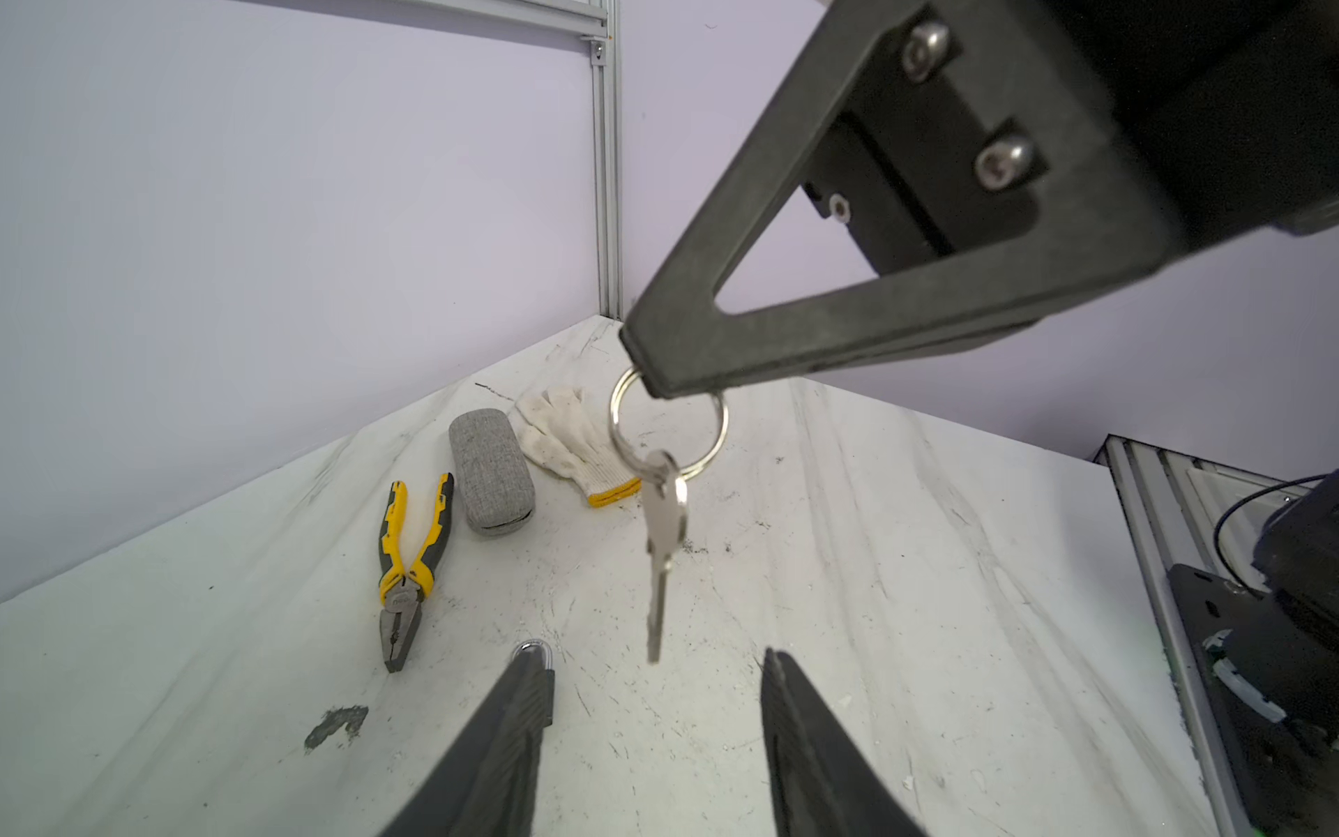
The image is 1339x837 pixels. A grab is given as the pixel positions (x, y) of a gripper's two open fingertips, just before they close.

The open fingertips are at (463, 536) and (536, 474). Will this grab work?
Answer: Yes

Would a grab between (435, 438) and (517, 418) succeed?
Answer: No

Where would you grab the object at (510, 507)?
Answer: [[449, 498], [532, 468]]

